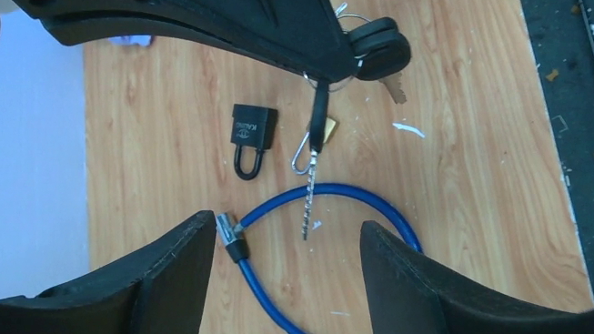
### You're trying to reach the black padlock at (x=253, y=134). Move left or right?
left

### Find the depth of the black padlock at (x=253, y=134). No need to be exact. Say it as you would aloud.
forty-five centimetres

